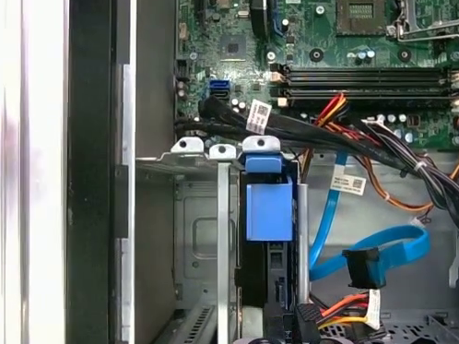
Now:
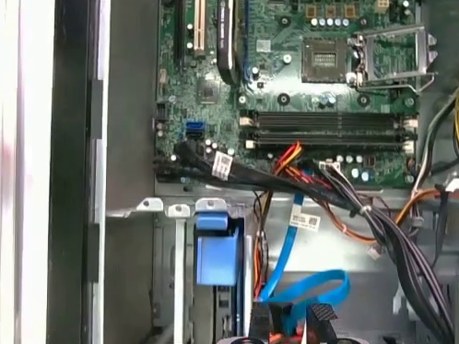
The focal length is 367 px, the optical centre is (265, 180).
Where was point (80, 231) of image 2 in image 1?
[106, 176]
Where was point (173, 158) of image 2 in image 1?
[197, 119]
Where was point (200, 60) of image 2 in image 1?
[223, 13]
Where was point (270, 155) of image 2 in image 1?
[304, 115]
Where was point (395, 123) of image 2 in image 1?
[441, 78]
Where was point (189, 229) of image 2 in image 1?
[233, 176]
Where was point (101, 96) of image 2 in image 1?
[129, 14]
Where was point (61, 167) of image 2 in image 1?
[81, 96]
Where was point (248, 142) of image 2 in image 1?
[280, 99]
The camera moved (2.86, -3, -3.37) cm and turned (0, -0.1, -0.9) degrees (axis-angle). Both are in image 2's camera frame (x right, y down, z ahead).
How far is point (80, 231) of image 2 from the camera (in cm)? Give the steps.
In image 1: (106, 176)
Lens distortion: small
Without the rotation = (106, 176) rotated by (0, 0.1, 0.9) degrees = (107, 174)
Shift in y = 174 - 231 = -57 px
Pixels from centre = 174 - 180 = -6 px
Depth = (focal length * move down - pixels from centre * move ahead) / shift = (367 * (-3) - (-6) * (-3.37)) / (-57) = (-1101 - 20.22) / (-57) = -1121.22 / (-57) = 19.7 cm
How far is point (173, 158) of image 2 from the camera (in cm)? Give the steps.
In image 1: (197, 119)
Lens distortion: small
Without the rotation = (197, 119) rotated by (0, 0.1, 0.9) degrees = (199, 118)
Shift in y = 118 - 158 = -40 px
Pixels from centre = 118 - 180 = -62 px
Depth = (focal length * move down - pixels from centre * move ahead) / shift = (367 * (-3) - (-62) * (-3.37)) / (-40) = (-1101 - 208.94) / (-40) = -1309.94 / (-40) = 32.7 cm
